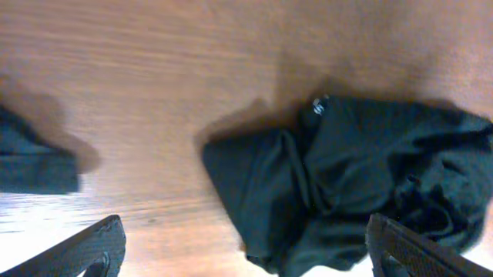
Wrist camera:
is the robot hand on the right or left of the dark fabric near (38, 166) in this shot?
1. right
2. left
1
Could the fingertips reach the garment near (390, 158) only by traveling more than 60 cm in a straight line?
1. Yes
2. No
2
Determine whether a 20 cm forward translation of the gripper moves the fingertips beyond the point level with the dark fabric near (38, 166).
1. No
2. Yes
2
